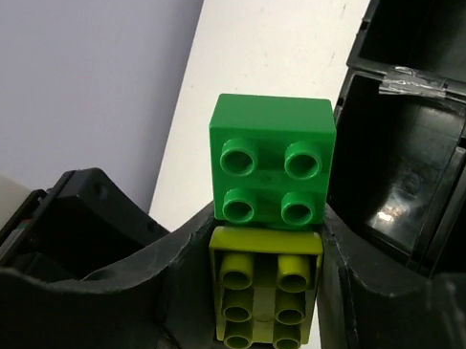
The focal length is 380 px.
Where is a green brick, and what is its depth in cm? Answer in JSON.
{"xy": [274, 157], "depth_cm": 10.1}
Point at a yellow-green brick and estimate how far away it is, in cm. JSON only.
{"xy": [264, 301], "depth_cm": 11.9}
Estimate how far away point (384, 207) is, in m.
0.377
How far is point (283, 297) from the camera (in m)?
0.116
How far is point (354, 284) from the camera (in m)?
0.070
